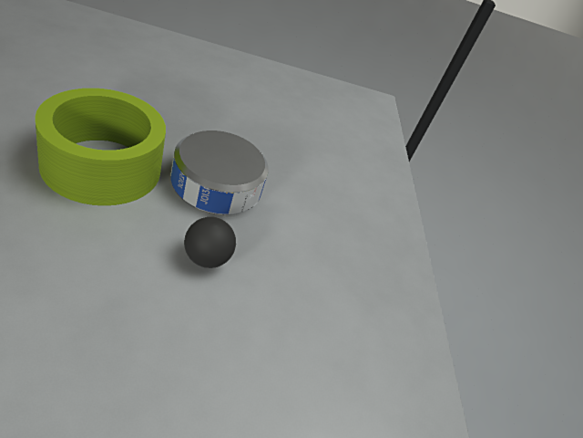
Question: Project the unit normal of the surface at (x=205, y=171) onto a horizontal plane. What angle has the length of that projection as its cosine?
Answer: approximately 90 deg

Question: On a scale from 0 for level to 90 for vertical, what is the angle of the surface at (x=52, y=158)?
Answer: approximately 90 deg

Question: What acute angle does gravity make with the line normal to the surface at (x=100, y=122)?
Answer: approximately 90 deg

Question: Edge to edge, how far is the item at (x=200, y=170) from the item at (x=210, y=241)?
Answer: approximately 30 millimeters

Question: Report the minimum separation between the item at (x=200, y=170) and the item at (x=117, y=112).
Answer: approximately 9 millimeters

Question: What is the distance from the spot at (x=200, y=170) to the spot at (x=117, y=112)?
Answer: approximately 101 millimeters

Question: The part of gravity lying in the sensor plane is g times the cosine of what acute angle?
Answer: approximately 41 deg

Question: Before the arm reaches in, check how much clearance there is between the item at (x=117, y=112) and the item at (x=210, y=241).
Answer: approximately 64 millimeters

